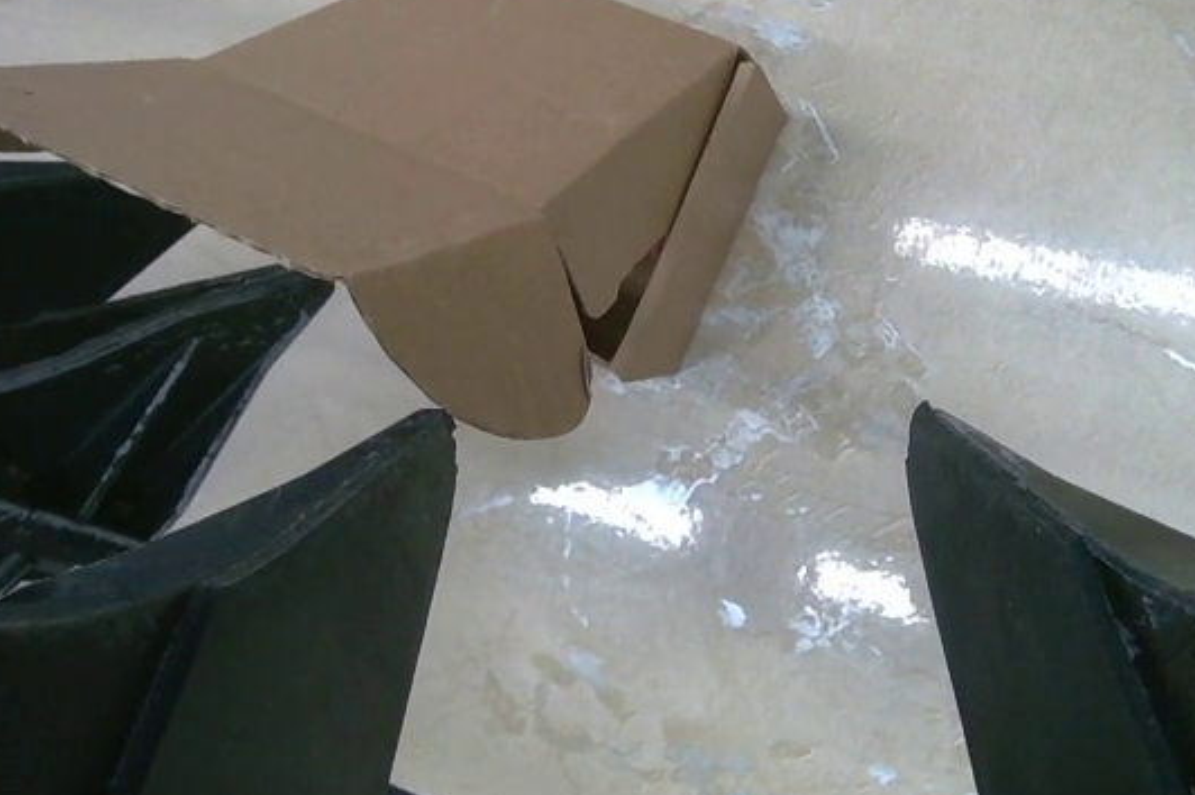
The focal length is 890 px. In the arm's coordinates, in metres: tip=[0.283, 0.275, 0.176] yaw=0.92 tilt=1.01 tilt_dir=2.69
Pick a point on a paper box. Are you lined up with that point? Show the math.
Paper box: at (520, 160)
Where the gripper would land, going straight down: (824, 420)
Gap right in the image ≈ -0.045 m
Gap up in the image ≈ 0.059 m
Image right, in the arm's axes = (cos(yaw), sin(yaw)) = (cos(0.92), sin(0.92)) = (0.606, 0.796)
Image up, in the arm's axes = (-sin(yaw), cos(yaw)) = (-0.796, 0.606)
Move = gap right × image right + gap up × image up = -0.045 × (0.606, 0.796) + 0.059 × (-0.796, 0.606) = (-0.074, 0.000) m
Target = tip + move = (0.283, 0.275) + (-0.074, 0.000) = (0.209, 0.275) m
Length of the move = √((-0.074)² + 0.000²) = 0.074 m
Lined up (within 0.02 m)? 0.074 ≥ 0.02, so no
